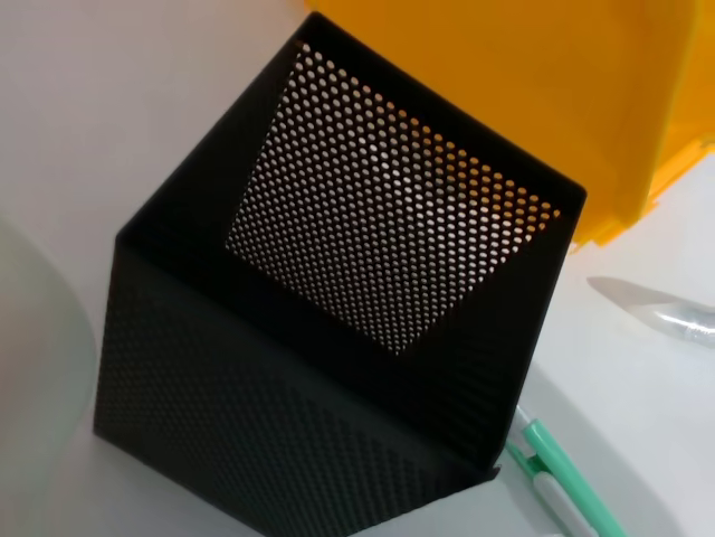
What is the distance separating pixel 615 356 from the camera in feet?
0.90

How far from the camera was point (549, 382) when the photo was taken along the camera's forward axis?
25.8 centimetres

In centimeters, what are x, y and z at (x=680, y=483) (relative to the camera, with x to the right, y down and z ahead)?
(12.3, 7.9, 25.6)

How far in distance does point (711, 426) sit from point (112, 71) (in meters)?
0.27

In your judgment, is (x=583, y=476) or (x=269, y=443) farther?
(x=583, y=476)

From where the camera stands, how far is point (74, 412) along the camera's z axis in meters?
0.20

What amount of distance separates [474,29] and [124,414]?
0.570ft

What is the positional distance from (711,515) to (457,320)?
0.15 m

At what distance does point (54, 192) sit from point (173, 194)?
12.8 centimetres

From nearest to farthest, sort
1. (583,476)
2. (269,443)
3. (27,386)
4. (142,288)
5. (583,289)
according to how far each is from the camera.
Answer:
(142,288), (269,443), (27,386), (583,476), (583,289)

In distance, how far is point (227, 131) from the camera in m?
0.13

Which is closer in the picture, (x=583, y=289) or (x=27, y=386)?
(x=27, y=386)

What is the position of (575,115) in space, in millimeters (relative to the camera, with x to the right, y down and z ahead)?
(75, -52, 227)

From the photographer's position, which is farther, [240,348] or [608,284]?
[608,284]

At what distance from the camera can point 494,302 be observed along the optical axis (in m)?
0.16

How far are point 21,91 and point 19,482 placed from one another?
134mm

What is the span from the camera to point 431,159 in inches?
6.35

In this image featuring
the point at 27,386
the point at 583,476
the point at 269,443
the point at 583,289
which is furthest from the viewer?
the point at 583,289

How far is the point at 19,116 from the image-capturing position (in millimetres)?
235

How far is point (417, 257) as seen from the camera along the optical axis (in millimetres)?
186

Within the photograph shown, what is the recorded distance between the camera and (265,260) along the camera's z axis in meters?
0.21

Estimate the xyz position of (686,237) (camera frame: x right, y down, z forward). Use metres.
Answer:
(0.158, -0.016, 0.321)

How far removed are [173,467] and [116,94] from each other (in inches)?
5.60
